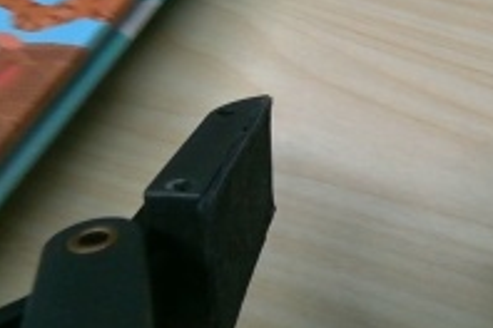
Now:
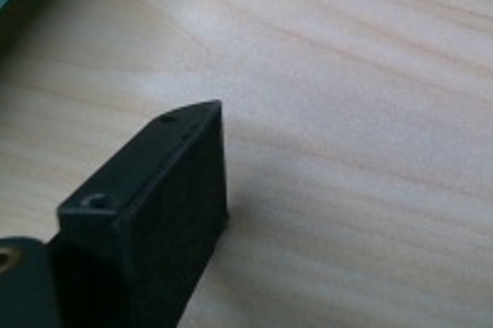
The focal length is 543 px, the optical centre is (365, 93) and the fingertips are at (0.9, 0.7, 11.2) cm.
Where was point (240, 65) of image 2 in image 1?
[298, 114]
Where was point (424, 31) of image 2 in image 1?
[453, 89]
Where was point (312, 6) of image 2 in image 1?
[358, 66]
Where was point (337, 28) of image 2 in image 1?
[380, 85]
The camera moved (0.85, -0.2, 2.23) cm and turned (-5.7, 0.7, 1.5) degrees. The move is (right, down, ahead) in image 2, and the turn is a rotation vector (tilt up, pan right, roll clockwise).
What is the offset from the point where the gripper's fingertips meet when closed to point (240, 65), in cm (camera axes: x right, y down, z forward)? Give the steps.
Same point in image 1: (298, 114)
Lens distortion: small
Without the rotation = (298, 114) rotated by (5.7, -0.7, -1.5) degrees = (291, 62)
Parallax in x = 291 - 240 = 51 px
Pixels from centre = 291 - 365 = -74 px
Depth = (focal length × move right - pixels from centre × move ahead) / parallax = (543 × 0.85 - (-74) × 2.23) / 51 = (461.55 - (-165.02)) / 51 = 626.57 / 51 = 12.3 cm
Right of the camera = (x - centre x) × depth / focal length = (240 - 365) × 12.3 / 543 = -2.8 cm
Down from the camera = (y - centre y) × depth / focal length = (65 - 93) × 12.3 / 543 = -0.6 cm
Offset = (right, down, depth) - fingertips = (-2.8, -0.6, 12.3) - (0.9, 0.7, 11.2) = (-3.7, -1.3, 1.1) cm
Between the fingers? maybe
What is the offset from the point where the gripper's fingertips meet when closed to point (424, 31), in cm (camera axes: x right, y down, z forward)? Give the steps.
Same point in image 1: (453, 89)
Lens distortion: small
Without the rotation = (453, 89) rotated by (5.7, -0.7, -1.5) degrees = (446, 33)
Parallax in x = 446 - 424 = 22 px
Pixels from centre = 446 - 365 = 81 px
Depth = (focal length × move right - pixels from centre × move ahead) / parallax = (543 × 0.85 - 81 × 2.23) / 22 = (461.55 - 180.63) / 22 = 280.92 / 22 = 12.8 cm
Right of the camera = (x - centre x) × depth / focal length = (424 - 365) × 12.8 / 543 = 1.4 cm
Down from the camera = (y - centre y) × depth / focal length = (31 - 93) × 12.8 / 543 = -1.5 cm
Offset = (right, down, depth) - fingertips = (1.4, -1.5, 12.8) - (0.9, 0.7, 11.2) = (0.5, -2.2, 1.6) cm
Between the fingers? no
